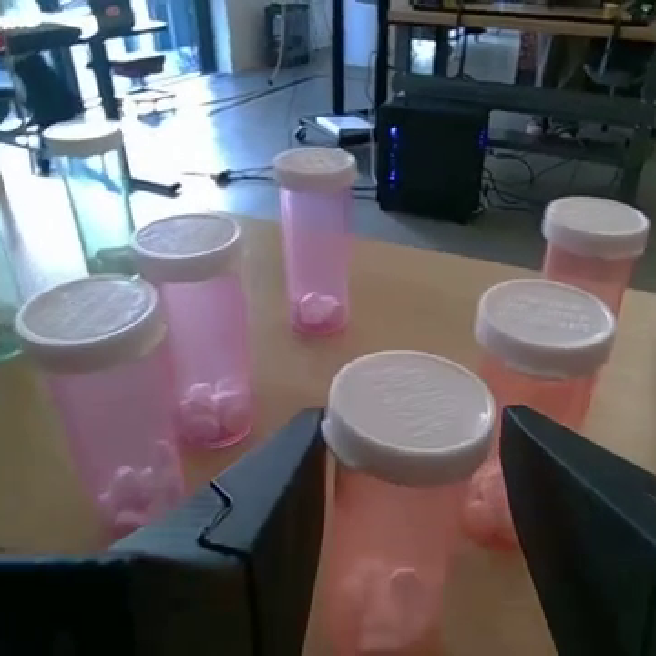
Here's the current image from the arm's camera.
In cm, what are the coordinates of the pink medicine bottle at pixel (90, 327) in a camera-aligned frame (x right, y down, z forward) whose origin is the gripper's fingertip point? (-6.2, -1.9, 0.1)
